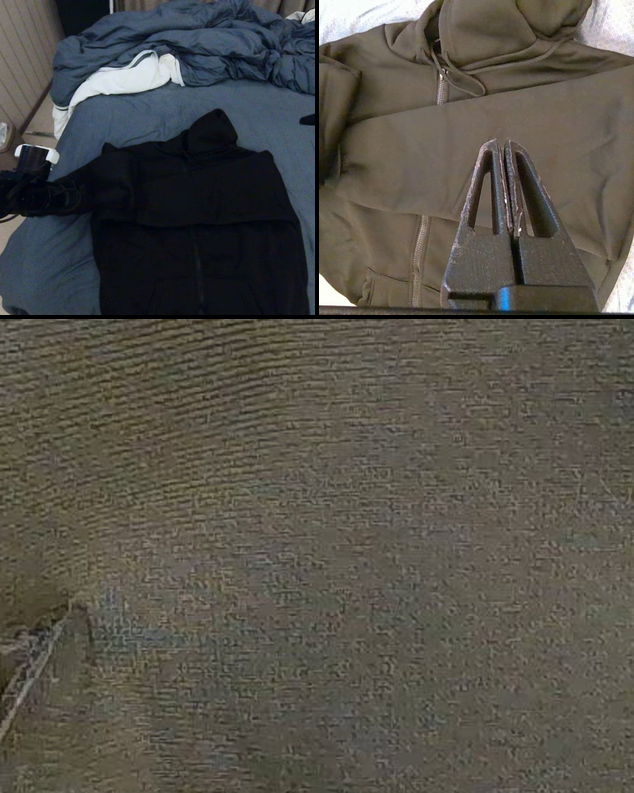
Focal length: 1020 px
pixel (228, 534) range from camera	0.129 metres
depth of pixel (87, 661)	0.129 metres
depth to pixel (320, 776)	0.139 metres
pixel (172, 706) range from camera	0.137 metres
